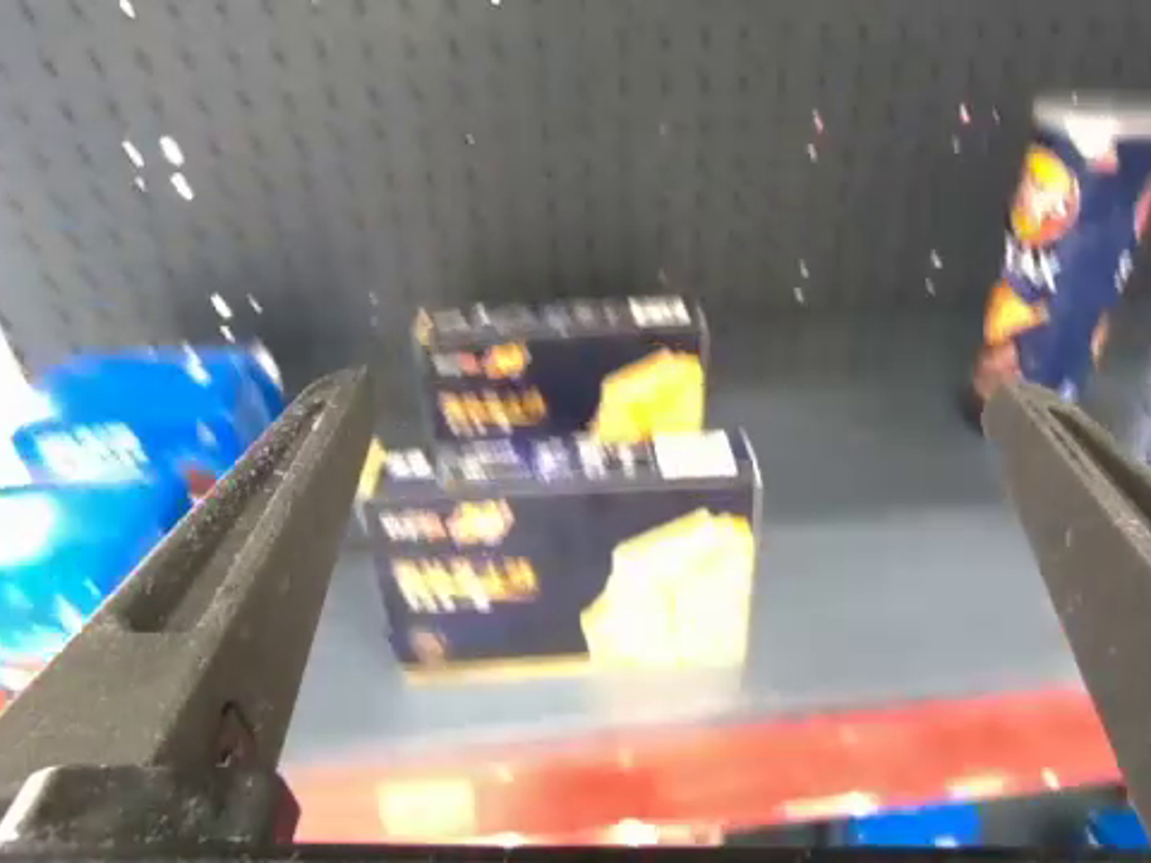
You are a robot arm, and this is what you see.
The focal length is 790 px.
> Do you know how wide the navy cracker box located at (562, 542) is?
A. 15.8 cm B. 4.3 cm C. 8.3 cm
A
